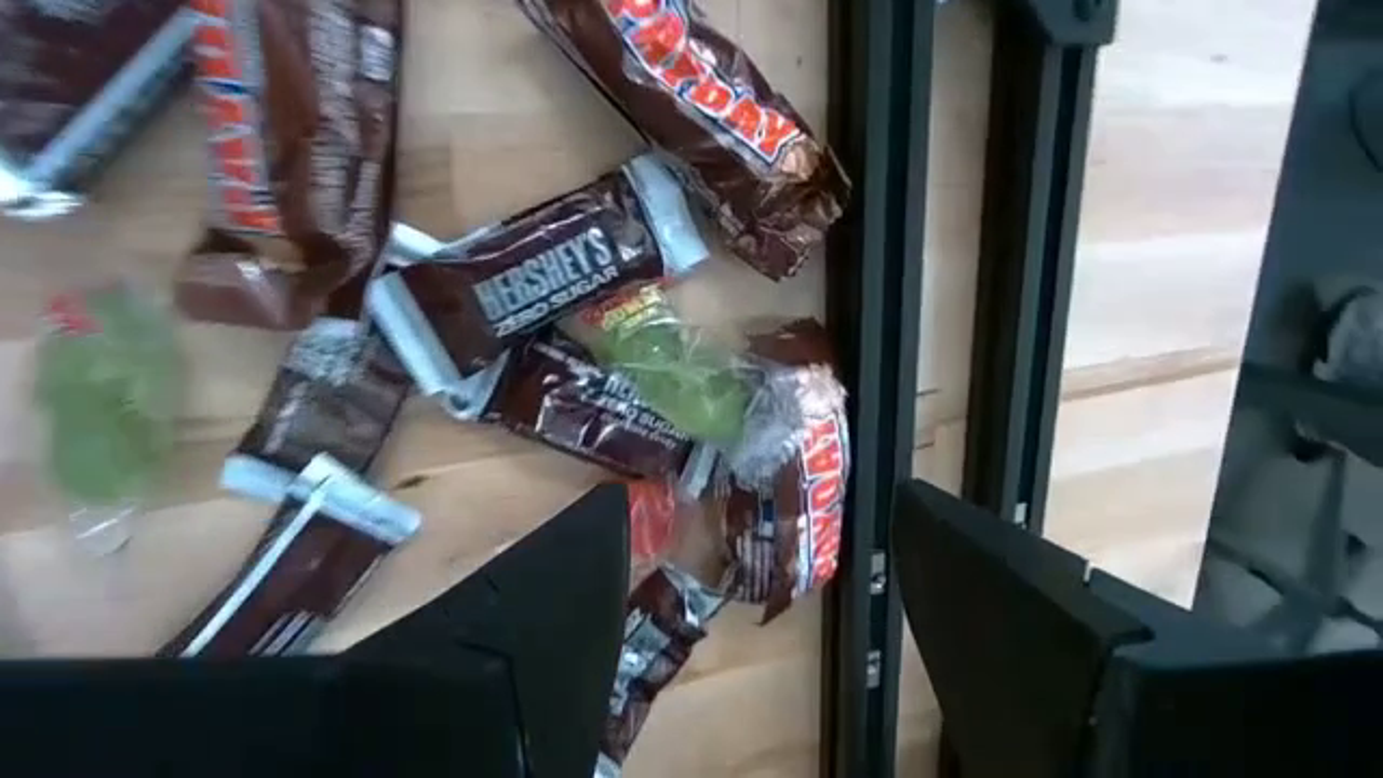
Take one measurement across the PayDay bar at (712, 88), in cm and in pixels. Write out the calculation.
Physical size ≈ 3.2 cm
Edge pixels: (653, 140), (749, 56)
Size in the image = √((749 - 653)² + (140 - 56)²) = 128 px
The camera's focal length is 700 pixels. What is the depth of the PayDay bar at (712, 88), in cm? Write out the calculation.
Depth = focal length × physical size / size in the image = 700 × 3.2 / 128 = 17.5 cm
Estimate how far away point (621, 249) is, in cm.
17.5
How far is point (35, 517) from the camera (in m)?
0.16
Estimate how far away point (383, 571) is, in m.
0.19
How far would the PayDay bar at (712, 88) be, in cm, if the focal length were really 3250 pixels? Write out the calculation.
Depth = focal length × physical size / size in the image = 3250 × 3.2 / 128 = 81.2 cm
